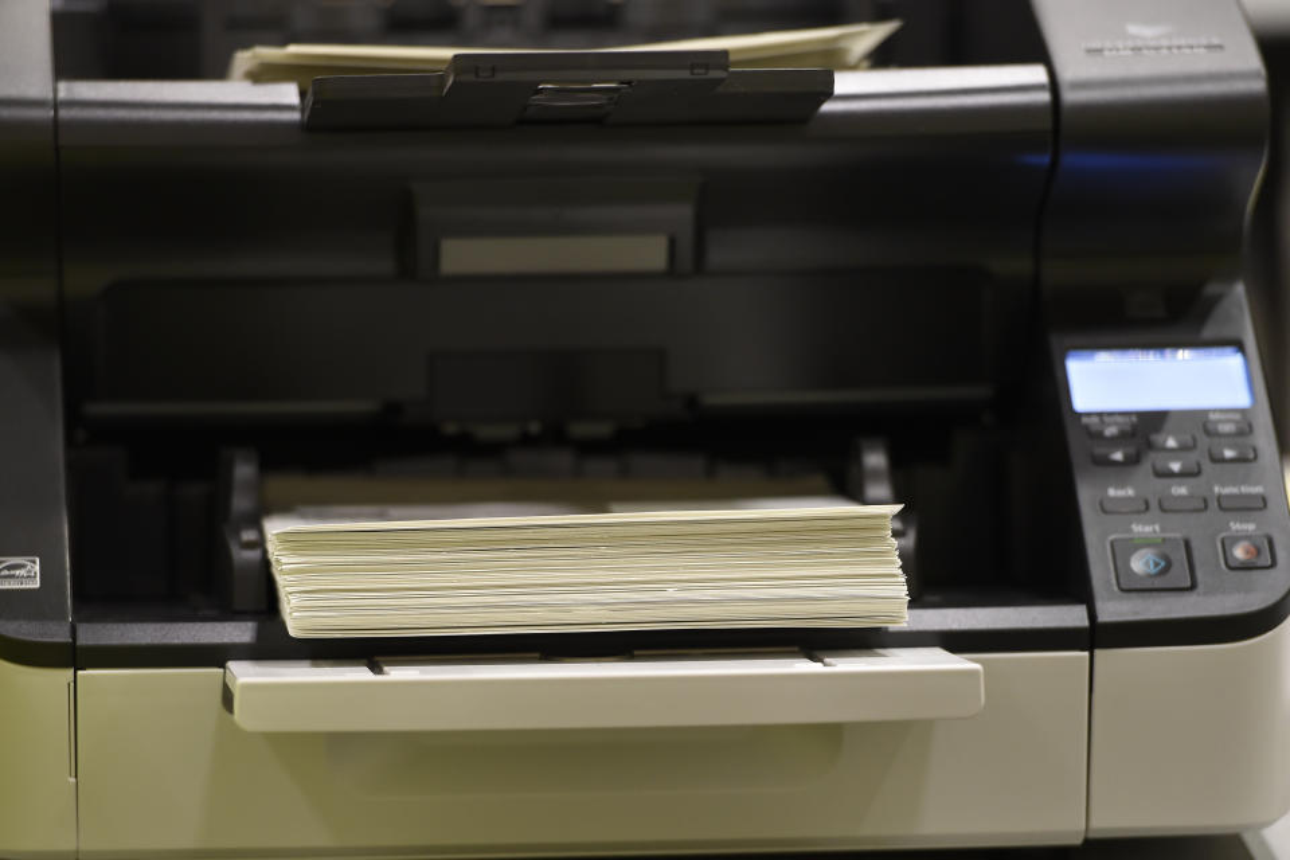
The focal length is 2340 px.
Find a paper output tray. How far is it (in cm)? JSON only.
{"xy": [601, 691], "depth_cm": 77.0}
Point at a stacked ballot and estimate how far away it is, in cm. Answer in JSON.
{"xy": [438, 59], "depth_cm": 85.8}
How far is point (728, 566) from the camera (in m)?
0.797
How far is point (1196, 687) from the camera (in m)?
0.826
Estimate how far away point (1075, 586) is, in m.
0.847
